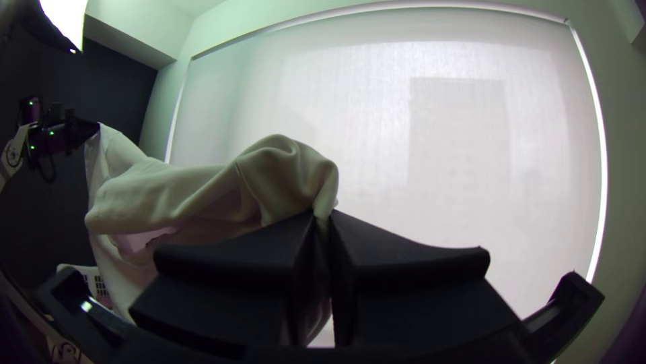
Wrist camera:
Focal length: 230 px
Find the depth of pixel 297,112. (Unit: m)
About 0.759 metres.
closer to camera: pixel 457,130 or pixel 157,62?
Pixel 457,130.
Less than 1 metre between the lens and pixel 379,123?
Yes.
I need to know if pixel 393,20 is closer than 0.3 metres to the camera.
No.
ok so pixel 284,175 and pixel 345,207, which one is further away from the camera in this shot
Pixel 345,207.
What's the as-the-crow-flies distance from pixel 297,112 to pixel 457,130? (Unit: m)
About 0.501 metres.
Checking: how far is pixel 284,175 from pixel 345,207? (Unit: m)
About 0.558 metres.
